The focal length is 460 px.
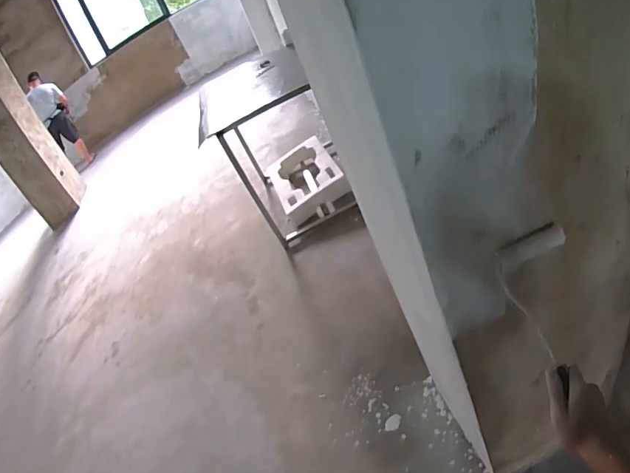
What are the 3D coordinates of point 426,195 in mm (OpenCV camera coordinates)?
(121, -46, 489)

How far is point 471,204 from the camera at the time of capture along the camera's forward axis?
51.4cm

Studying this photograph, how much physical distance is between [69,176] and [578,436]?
217.58 inches

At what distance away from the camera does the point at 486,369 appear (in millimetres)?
763

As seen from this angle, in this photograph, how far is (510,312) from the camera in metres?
0.670

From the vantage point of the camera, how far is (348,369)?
1948mm

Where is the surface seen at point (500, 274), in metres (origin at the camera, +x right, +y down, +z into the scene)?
(0.252, 0.049, 0.582)

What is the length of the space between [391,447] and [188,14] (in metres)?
6.414

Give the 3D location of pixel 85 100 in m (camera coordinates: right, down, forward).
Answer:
(-3.541, -2.110, 5.979)

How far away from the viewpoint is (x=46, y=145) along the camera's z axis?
4.584 meters

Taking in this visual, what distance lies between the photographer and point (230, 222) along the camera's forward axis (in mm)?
3153

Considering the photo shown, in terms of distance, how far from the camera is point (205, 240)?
9.996 ft

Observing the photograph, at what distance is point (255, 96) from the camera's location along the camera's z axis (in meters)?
2.283

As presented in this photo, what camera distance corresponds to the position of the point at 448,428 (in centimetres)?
152.2
